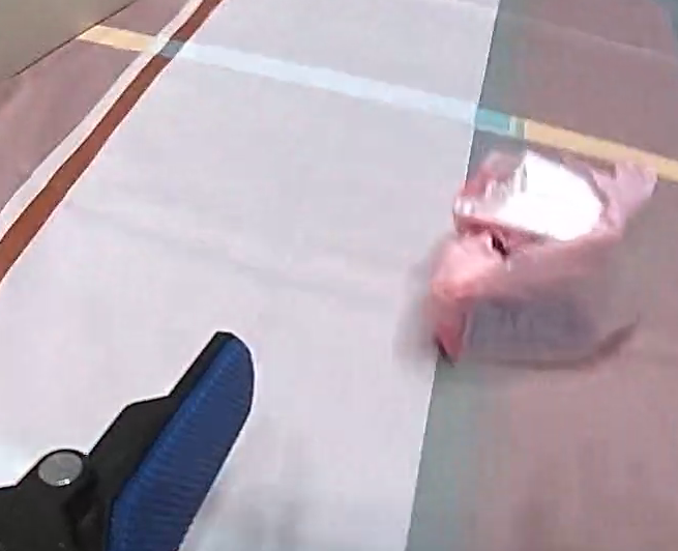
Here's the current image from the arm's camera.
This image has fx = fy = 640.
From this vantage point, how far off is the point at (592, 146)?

27.3 cm

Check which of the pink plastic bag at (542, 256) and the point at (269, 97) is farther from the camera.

the point at (269, 97)

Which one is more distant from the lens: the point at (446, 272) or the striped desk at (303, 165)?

the striped desk at (303, 165)

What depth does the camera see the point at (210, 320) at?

20.4 cm

